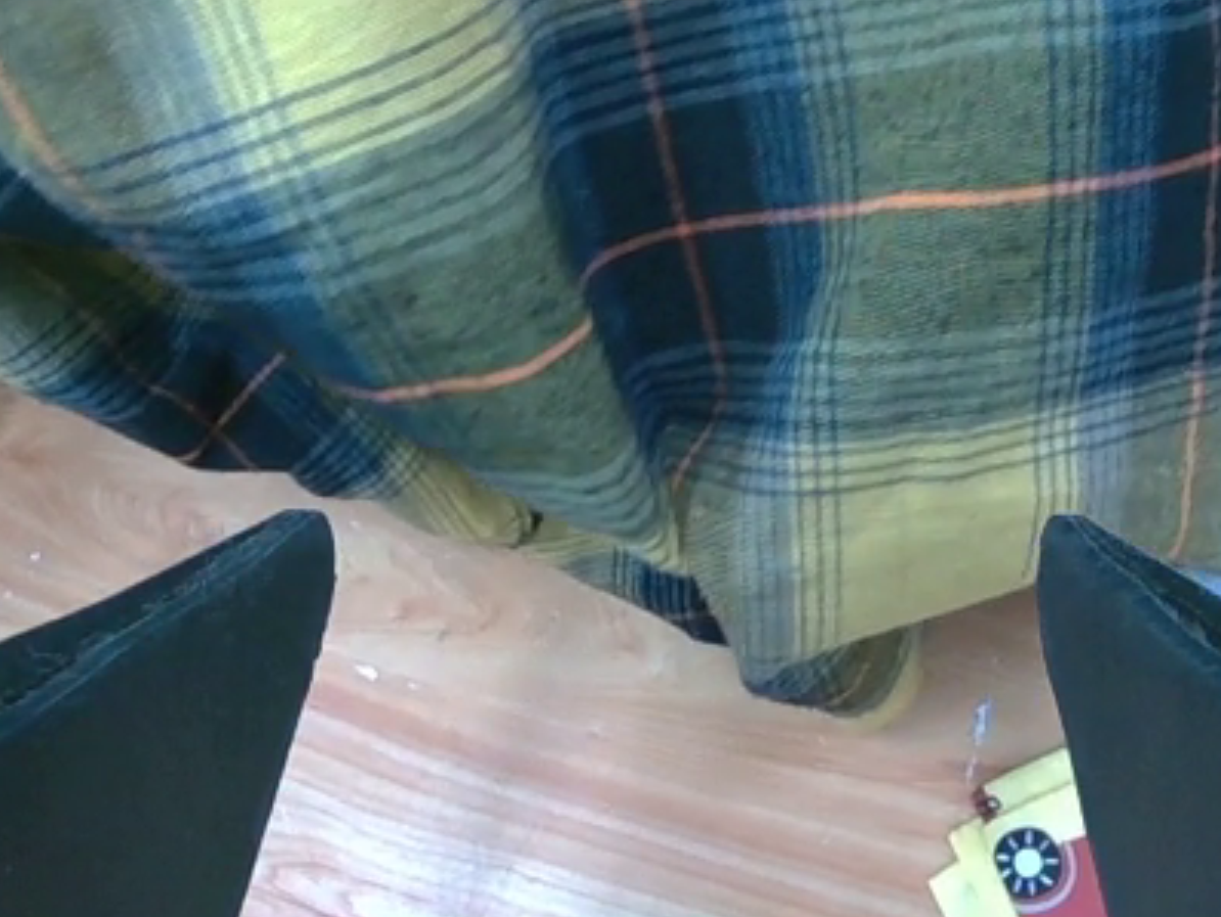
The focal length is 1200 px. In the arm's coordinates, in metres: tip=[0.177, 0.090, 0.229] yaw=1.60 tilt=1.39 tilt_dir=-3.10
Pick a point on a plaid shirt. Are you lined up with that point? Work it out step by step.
Plaid shirt: at (734, 139)
Going straight down, the gripper lands at: (781, 849)
Offset right in the picture ≈ 0.007 m (as if seen from straight overhead; perspective puts the point's pixel left of the landing spot)
Offset up in the picture ≈ 0.070 m
Picture right, in the arm's axes = (cos(yaw), sin(yaw)) = (cos(1.60), sin(1.60)) = (-0.029, 1.000)
Picture up, in the arm's axes = (-sin(yaw), cos(yaw)) = (-1.000, -0.029)
Move = offset right × picture right + offset up × picture up = 0.007 × (-0.029, 1.000) + 0.070 × (-1.000, -0.029) = (-0.070, 0.005) m
Target = tip + move = (0.177, 0.090) + (-0.070, 0.005) = (0.107, 0.095) m
Distance to move = √((-0.070)² + 0.005²) = 0.070 m
Lined up (within 0.02 m)? 0.070 ≥ 0.02, so no
